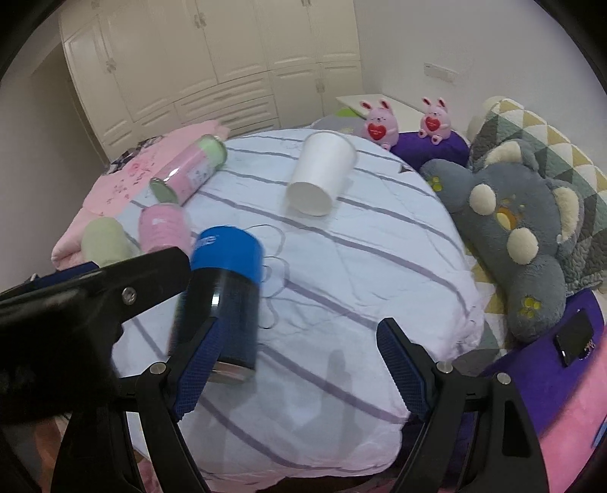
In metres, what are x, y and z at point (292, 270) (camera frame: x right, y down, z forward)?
(-0.007, 0.010, 0.218)

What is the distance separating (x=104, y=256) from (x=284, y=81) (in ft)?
6.272

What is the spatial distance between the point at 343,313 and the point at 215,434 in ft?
0.466

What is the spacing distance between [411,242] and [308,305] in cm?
12.1

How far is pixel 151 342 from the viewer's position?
18.8 centimetres

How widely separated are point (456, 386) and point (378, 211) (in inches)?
8.62

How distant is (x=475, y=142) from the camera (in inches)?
22.78

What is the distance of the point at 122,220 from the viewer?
0.344 meters

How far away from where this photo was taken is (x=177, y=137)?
43.13 inches

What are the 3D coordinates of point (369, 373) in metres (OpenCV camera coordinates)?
(0.051, 0.083, 0.151)

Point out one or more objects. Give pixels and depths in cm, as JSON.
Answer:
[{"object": "green roll", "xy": [104, 242], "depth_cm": 21.4}, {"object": "blue-and-black can", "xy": [224, 299], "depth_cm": 14.6}]

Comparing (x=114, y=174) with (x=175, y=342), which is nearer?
(x=175, y=342)

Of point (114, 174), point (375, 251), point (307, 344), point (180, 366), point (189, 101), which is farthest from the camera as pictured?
point (189, 101)

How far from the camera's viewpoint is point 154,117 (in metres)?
1.382

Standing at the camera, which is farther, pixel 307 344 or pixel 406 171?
pixel 406 171

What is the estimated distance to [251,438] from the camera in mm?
130

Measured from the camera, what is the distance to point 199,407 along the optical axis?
5.75 inches

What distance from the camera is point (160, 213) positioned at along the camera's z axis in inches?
8.77
